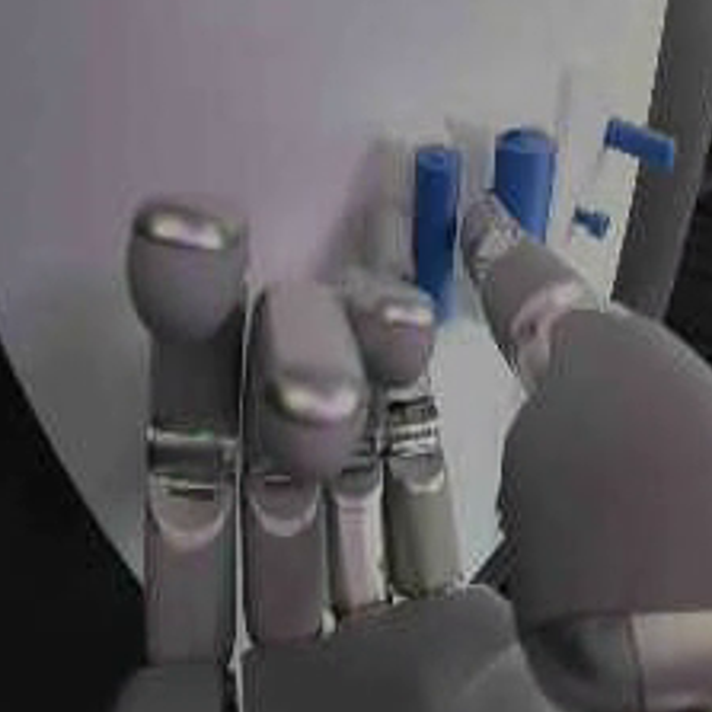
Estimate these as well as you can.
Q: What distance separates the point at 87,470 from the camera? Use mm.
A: I'd say 105 mm.
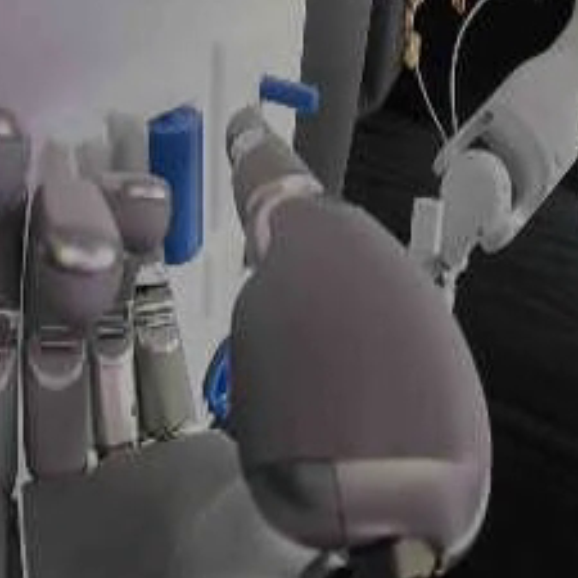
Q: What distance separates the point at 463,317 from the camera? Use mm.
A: I'd say 1358 mm.
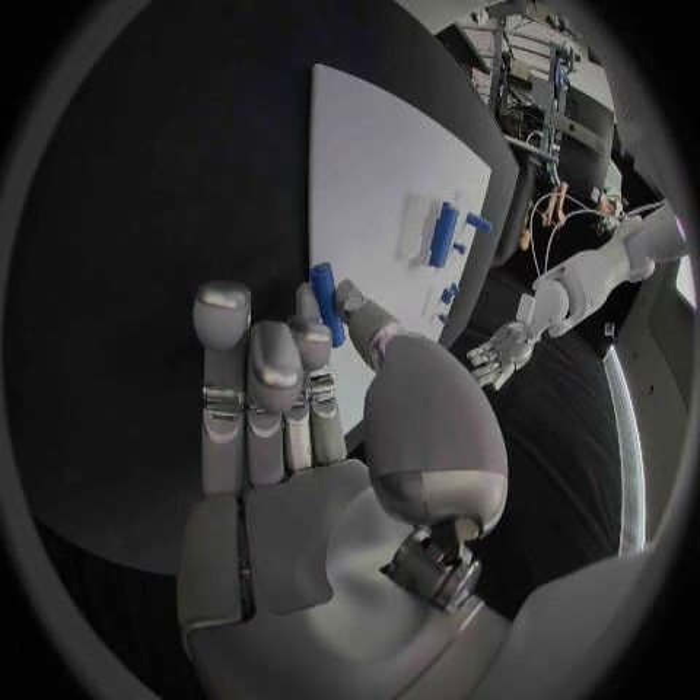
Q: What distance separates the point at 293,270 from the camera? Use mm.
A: I'd say 133 mm.
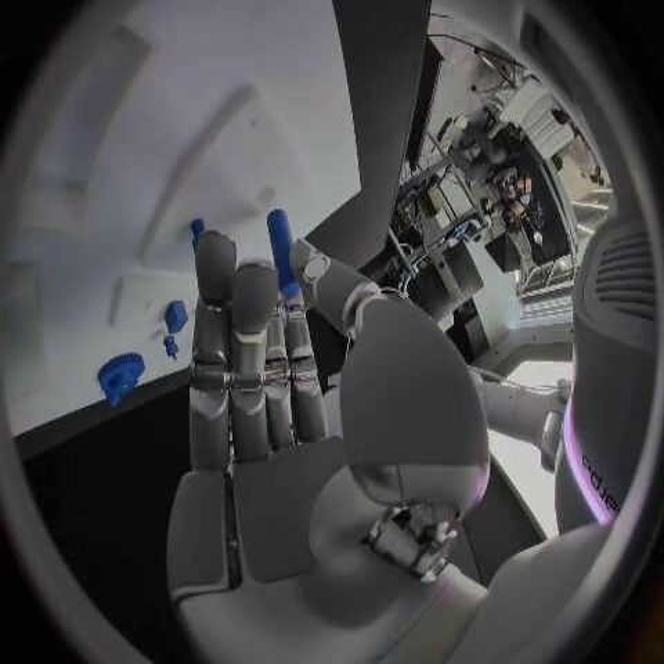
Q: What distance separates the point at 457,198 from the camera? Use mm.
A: I'd say 2272 mm.
